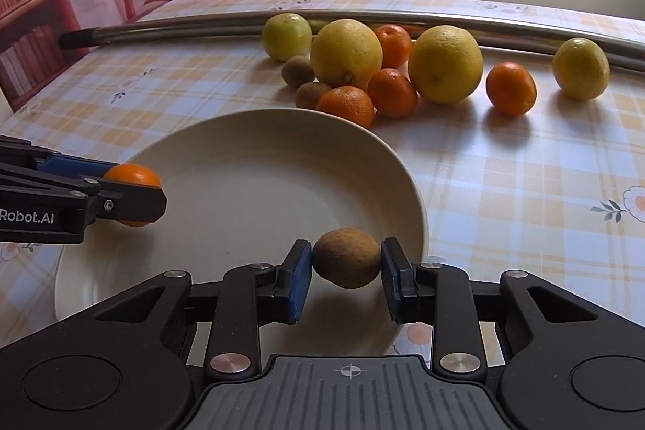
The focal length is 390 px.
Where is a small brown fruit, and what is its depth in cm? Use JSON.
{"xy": [344, 255], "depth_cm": 13.4}
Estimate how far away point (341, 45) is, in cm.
27.1
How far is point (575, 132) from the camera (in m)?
0.240
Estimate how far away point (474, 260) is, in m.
0.180
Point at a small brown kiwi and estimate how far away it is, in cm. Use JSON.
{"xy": [298, 73], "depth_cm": 31.0}
